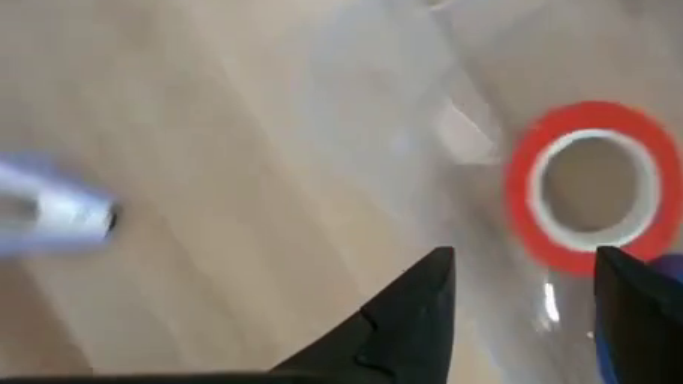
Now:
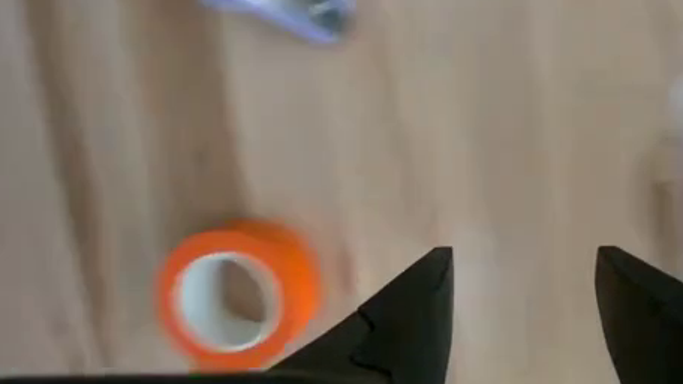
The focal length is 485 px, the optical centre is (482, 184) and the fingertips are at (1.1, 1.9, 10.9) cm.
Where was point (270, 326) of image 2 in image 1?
out of view
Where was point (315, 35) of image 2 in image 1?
[96, 240]
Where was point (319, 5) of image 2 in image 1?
[81, 212]
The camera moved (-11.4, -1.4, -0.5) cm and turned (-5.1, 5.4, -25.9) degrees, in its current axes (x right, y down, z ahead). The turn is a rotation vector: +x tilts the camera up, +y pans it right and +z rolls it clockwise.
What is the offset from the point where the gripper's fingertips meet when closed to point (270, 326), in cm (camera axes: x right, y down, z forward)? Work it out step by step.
In image 1: out of view, so can't triangulate
Estimated depth ≈ 20.1 cm
Right of the camera = (x − centre x) × depth / focal length = (270 − 482) × 20.1 / 485 = -8.8 cm
Down from the camera = (y − centre y) × depth / focal length = (326 − 184) × 20.1 / 485 = 5.9 cm
Offset = (right, down, depth) − fingertips = (-8.8, 5.9, 20.1) − (1.1, 1.9, 10.9) = (-9.9, 4.0, 9.2) cm
Between the fingers? no
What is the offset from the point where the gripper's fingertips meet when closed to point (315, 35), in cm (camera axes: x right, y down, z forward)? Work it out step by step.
In image 1: (96, 240)
Lens distortion: small
With the camera's turn undone = (96, 240) rotated by (5.1, -5.4, 25.9) degrees = (38, 0)
Parallax in x = 38 − 315 = -277 px
Pixels from centre = 38 − 482 = -444 px
Depth = (focal length × move right − pixels from centre × move ahead) / parallax = (485 × (-11.4) − (-444) × (-0.5)) / (-277) = (-5529 − 222) / (-277) = -5751 / (-277) = 20.8 cm
Right of the camera = (x − centre x) × depth / focal length = (315 − 482) × 20.8 / 485 = -7.2 cm
Down from the camera = (y − centre y) × depth / focal length = (35 − 184) × 20.8 / 485 = -6.4 cm
Offset = (right, down, depth) − fingertips = (-7.2, -6.4, 20.8) − (1.1, 1.9, 10.9) = (-8.3, -8.3, 9.9) cm
Between the fingers? no
